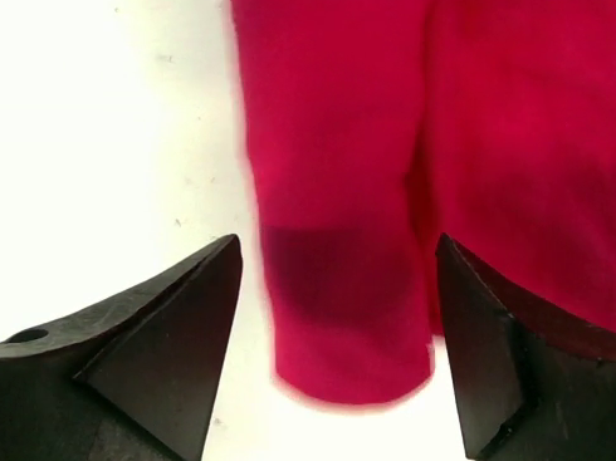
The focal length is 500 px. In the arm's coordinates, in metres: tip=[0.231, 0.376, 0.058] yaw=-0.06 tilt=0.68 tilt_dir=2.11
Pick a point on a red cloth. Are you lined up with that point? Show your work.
Red cloth: at (458, 53)
Where the gripper would land, going straight down: (346, 242)
Error right in the picture ≈ 0.025 m
Error up in the picture ≈ 0.057 m
Picture right, in the arm's axes = (cos(yaw), sin(yaw)) = (cos(-0.06), sin(-0.06)) = (0.998, -0.060)
Picture up, in the arm's axes = (-sin(yaw), cos(yaw)) = (0.060, 0.998)
Move = error right * picture right + error up * picture up = 0.025 * (0.998, -0.060) + 0.057 * (0.060, 0.998) = (0.028, 0.055) m
New position = tip + move = (0.231, 0.376) + (0.028, 0.055) = (0.259, 0.431) m
Distance to move = sqrt(0.028^2 + 0.055^2) = 0.062 m
Lined up (within 0.02 m)? 0.062 >= 0.02, so no
